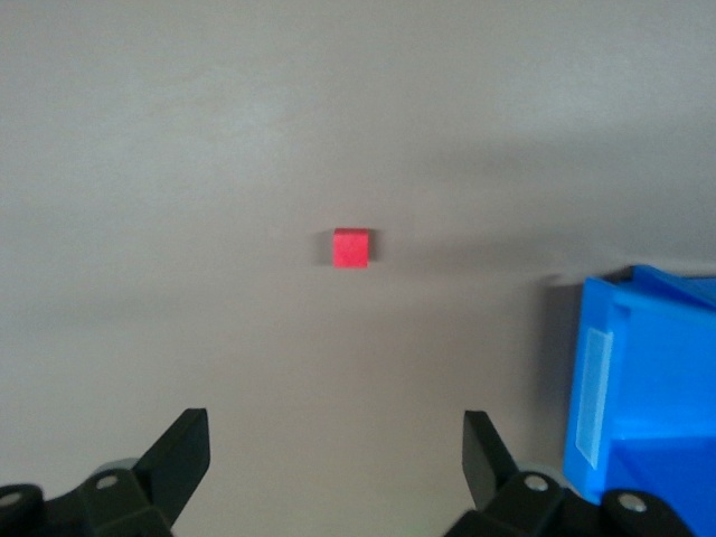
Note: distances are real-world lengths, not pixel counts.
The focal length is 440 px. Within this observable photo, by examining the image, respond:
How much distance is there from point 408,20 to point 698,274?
15.96 inches

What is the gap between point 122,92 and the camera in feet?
1.393

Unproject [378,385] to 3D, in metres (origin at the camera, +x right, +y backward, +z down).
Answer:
(0.020, -0.506, 0.131)

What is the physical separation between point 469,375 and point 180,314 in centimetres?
33.6

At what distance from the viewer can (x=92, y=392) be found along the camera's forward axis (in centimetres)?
51.4

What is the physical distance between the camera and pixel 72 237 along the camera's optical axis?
0.465 meters

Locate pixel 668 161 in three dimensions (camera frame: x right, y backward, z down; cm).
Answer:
(30.9, -43.3, -11.3)

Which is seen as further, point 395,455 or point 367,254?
point 395,455

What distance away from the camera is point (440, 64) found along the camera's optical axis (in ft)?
1.353

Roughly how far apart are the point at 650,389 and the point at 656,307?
0.626 feet

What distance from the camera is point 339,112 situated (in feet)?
1.402

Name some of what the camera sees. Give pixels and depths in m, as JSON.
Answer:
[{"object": "red cube", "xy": [351, 247], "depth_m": 0.440}]

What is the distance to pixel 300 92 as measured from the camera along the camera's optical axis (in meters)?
0.422

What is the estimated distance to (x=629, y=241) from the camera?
0.456 metres

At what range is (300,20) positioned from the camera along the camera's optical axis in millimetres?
404

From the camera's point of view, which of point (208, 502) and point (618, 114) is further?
point (208, 502)

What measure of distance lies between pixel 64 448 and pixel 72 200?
31.3 cm

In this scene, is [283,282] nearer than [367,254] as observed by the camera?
No
